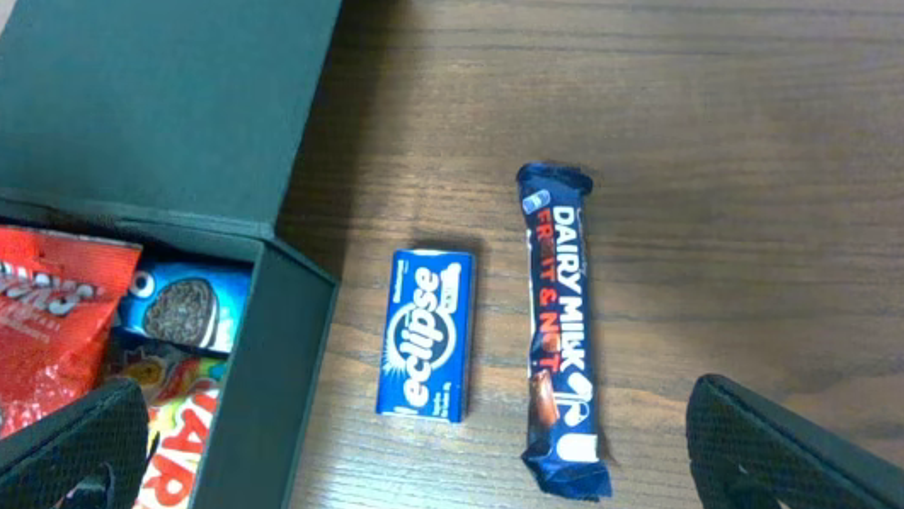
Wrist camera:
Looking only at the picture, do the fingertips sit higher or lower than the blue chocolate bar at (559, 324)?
lower

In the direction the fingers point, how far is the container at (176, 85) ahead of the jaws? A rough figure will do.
roughly 189 mm

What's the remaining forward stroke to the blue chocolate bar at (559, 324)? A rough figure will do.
roughly 127 mm

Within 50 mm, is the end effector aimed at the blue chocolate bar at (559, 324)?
no

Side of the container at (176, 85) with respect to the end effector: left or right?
left

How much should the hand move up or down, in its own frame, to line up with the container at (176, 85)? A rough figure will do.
up: 20 mm

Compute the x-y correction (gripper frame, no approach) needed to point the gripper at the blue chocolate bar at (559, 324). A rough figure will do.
right: 64 mm; down: 69 mm

